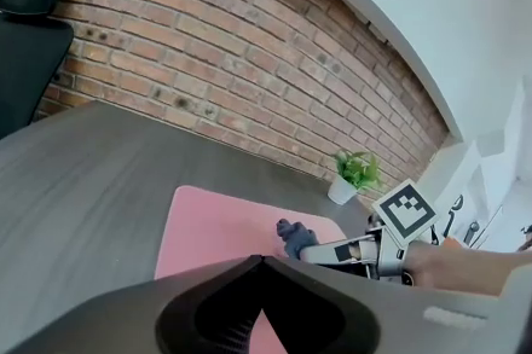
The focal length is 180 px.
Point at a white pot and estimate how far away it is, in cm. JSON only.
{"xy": [341, 191], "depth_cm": 65.3}
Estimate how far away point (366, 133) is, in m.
0.80
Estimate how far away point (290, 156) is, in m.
0.76
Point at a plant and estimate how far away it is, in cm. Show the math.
Pixel: (360, 172)
Endpoints: (353, 152), (360, 188)
Size in pixels = √((360 - 353)² + (188 - 152)²) = 37 px
Physical size ≈ 13.8 cm
Distance = focal length · physical size / size in pixels = 180 · 13.8 / 37 = 67.1 cm
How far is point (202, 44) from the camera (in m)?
0.50
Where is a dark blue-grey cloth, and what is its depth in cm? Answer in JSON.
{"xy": [296, 236], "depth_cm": 27.5}
